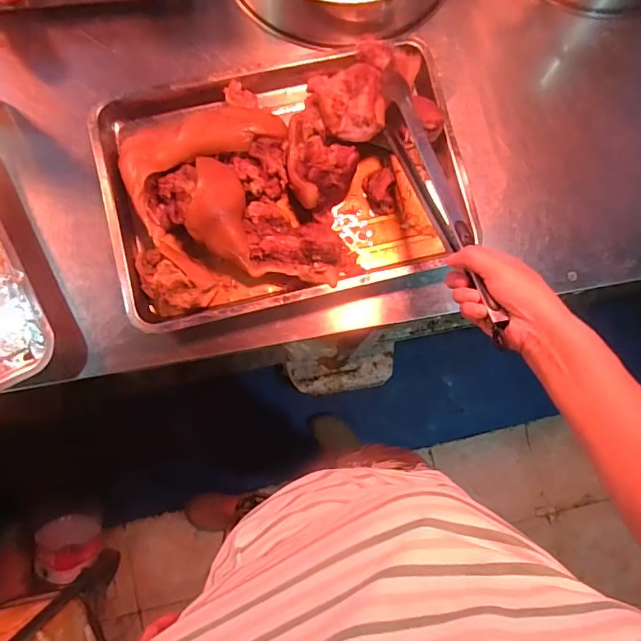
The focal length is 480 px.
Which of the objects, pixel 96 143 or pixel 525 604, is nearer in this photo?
pixel 525 604

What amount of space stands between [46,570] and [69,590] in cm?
18.2

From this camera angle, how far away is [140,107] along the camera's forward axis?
707 mm

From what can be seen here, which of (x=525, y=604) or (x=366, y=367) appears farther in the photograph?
(x=366, y=367)

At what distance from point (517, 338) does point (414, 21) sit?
546mm

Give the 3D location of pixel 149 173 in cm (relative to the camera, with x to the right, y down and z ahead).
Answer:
(-21.9, -18.9, 61.6)

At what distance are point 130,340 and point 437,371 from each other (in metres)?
0.995

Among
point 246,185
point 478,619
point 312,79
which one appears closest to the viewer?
point 478,619

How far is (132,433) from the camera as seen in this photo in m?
1.369

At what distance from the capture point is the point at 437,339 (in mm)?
1392

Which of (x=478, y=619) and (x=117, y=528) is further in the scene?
(x=117, y=528)

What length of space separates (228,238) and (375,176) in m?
0.223

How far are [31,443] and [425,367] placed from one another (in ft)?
3.777

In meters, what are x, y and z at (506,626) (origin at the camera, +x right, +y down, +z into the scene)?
(0.085, 0.140, 0.220)

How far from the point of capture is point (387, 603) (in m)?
0.242

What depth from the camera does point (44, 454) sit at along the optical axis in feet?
4.612

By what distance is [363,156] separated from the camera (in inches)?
27.61

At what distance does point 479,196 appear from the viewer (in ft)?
2.331

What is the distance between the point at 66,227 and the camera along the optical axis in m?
0.676

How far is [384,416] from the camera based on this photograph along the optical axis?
4.696 ft

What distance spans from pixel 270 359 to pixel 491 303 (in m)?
0.975

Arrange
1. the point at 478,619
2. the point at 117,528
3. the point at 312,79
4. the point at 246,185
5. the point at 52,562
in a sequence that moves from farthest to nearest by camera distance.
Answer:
the point at 117,528 → the point at 52,562 → the point at 312,79 → the point at 246,185 → the point at 478,619

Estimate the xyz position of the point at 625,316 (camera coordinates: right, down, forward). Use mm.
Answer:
(810, -10, 1276)
